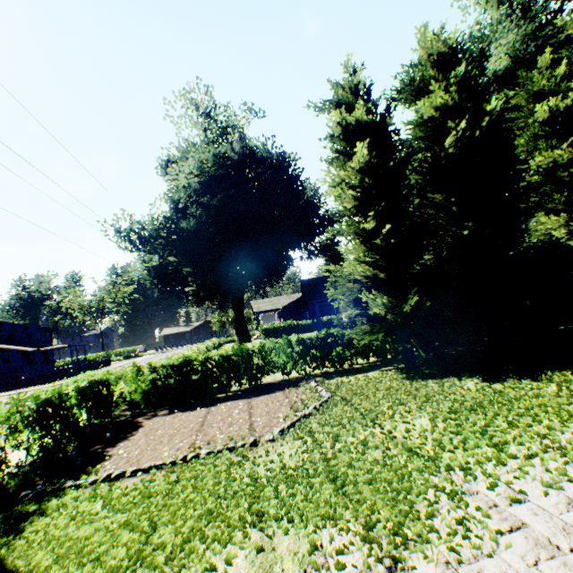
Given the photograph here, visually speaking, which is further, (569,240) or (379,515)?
(569,240)

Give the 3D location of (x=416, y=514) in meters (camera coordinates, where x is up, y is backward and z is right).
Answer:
(-2.72, -3.41, 1.55)

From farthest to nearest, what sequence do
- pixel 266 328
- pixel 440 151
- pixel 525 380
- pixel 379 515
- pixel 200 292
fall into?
pixel 266 328
pixel 200 292
pixel 440 151
pixel 525 380
pixel 379 515

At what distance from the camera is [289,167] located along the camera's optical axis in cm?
3181

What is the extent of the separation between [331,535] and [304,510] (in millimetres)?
562

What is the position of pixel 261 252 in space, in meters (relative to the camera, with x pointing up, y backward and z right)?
(3.27, -27.14, -2.33)

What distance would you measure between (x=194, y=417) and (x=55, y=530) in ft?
16.1

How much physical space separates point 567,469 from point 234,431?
20.7 ft

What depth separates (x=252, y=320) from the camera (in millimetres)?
67000

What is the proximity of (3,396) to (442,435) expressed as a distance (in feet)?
125

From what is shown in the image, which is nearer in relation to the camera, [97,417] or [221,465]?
[221,465]

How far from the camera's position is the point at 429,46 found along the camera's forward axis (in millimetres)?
11789

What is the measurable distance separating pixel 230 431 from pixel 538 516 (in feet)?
20.0

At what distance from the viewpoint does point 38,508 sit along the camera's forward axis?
16.9ft

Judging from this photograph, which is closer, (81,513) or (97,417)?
(81,513)

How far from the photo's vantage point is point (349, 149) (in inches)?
441

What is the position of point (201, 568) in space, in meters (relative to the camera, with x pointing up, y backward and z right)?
(-3.17, -3.22, -0.95)

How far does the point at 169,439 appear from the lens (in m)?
7.65

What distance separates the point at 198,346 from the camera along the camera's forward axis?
105 ft

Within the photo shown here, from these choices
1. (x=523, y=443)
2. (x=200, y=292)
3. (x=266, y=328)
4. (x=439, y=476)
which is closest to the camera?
(x=439, y=476)

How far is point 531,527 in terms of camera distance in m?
3.02

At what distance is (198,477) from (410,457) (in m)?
3.78

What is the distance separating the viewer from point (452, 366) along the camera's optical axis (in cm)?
966
